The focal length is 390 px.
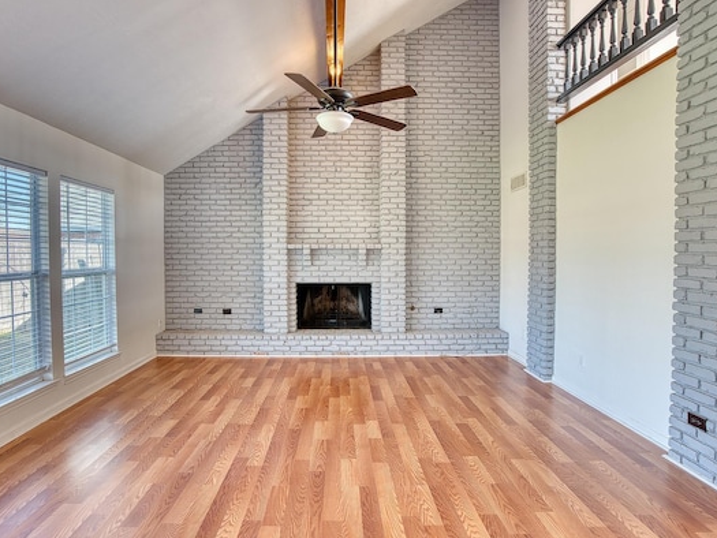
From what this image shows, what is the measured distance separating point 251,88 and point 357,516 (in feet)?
14.2

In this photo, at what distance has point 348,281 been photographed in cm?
564

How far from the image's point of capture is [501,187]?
5.58 m

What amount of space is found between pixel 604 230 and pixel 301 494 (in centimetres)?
317

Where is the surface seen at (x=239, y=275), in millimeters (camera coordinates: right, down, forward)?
(-1737, 84, 5601)

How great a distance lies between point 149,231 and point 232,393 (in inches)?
103

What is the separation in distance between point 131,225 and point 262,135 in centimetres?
209

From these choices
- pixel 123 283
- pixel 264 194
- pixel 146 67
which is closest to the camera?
pixel 146 67

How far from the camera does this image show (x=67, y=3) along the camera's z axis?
6.94ft

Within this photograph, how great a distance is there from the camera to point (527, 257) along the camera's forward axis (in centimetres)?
490

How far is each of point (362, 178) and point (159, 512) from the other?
454cm

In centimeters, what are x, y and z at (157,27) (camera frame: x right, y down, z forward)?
(-145, -174, 272)

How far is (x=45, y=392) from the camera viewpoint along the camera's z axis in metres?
3.16

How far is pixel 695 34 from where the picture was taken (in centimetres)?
248

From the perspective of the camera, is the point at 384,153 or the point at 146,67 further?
the point at 384,153

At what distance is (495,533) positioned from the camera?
6.52ft

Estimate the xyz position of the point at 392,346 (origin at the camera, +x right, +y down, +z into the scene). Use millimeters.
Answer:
(445, 1034, 5337)

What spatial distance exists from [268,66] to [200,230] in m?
2.48

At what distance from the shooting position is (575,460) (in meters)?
2.71

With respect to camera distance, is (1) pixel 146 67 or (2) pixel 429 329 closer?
(1) pixel 146 67

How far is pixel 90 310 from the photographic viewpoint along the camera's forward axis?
151 inches

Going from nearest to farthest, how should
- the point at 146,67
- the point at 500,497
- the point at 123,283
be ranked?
the point at 500,497, the point at 146,67, the point at 123,283

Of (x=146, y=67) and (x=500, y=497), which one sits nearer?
(x=500, y=497)
